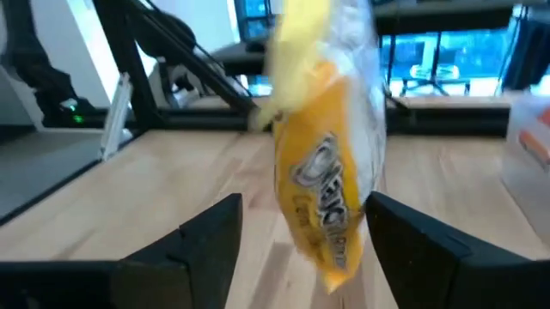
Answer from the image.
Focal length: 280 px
Give the straight-line distance between the yellow Maruchan packet and the tool tip. [mm] A rough figure will do. Just the number.
38

